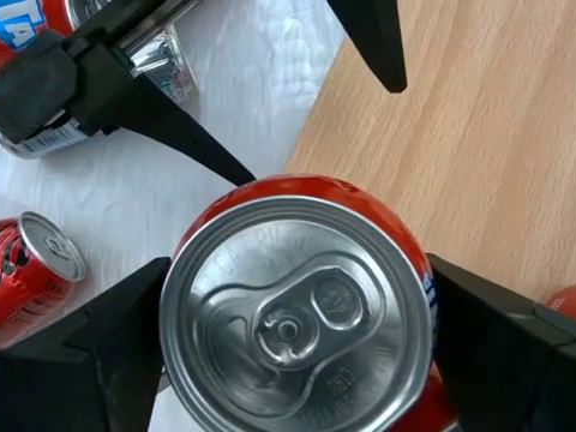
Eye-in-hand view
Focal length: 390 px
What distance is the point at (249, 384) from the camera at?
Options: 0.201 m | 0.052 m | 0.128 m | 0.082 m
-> 0.082 m
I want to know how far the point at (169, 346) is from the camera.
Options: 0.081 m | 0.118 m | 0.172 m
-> 0.081 m
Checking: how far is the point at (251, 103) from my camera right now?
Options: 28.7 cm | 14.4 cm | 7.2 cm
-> 28.7 cm
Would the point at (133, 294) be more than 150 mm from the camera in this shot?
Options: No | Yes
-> No
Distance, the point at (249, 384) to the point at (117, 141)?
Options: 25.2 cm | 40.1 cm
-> 25.2 cm
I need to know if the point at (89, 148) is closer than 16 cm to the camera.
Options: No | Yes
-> No
